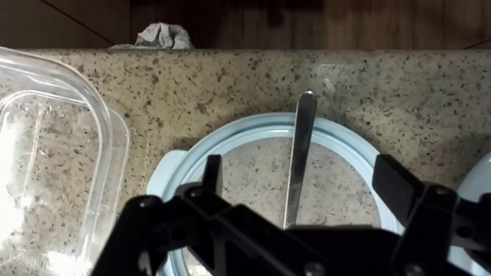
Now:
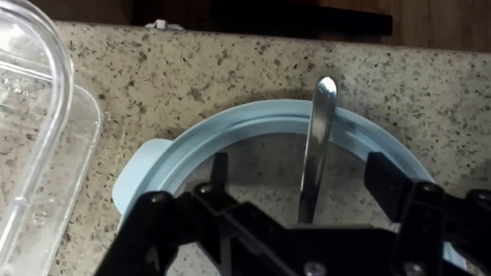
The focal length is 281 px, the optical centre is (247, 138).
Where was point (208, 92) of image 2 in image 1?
[212, 105]
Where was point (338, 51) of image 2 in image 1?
[320, 61]
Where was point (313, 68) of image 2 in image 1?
[299, 79]
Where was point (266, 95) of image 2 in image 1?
[260, 105]
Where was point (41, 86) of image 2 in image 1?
[78, 110]
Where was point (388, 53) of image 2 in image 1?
[364, 60]
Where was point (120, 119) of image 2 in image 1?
[144, 132]
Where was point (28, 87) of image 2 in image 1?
[68, 112]
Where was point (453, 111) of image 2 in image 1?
[419, 108]
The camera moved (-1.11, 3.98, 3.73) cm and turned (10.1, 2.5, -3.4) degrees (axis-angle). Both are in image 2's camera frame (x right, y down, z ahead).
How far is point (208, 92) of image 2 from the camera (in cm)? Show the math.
Same point in image 1: (212, 105)
Lens distortion: small
With the camera's turn undone = (212, 105) rotated by (-10.1, -2.5, 3.4) degrees = (200, 152)
Parallax in y = 152 - 92 = 60 px
Pixels from centre = 152 - 138 = 14 px
Depth = (focal length * move down - pixels from centre * move ahead) / parallax = (281 * 3.98 - 14 * 3.73) / 60 = (1118.38 - 52.22) / 60 = 1066.16 / 60 = 17.8 cm
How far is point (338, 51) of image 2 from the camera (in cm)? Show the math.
Same point in image 1: (320, 61)
Lens distortion: small
With the camera's turn undone = (320, 61) rotated by (-10.1, -2.5, 3.4) degrees = (308, 117)
Parallax in y = 117 - 51 = 66 px
Pixels from centre = 117 - 138 = -21 px
Depth = (focal length * move down - pixels from centre * move ahead) / parallax = (281 * 3.98 - (-21) * 3.73) / 66 = (1118.38 - (-78.33)) / 66 = 1196.71 / 66 = 18.1 cm
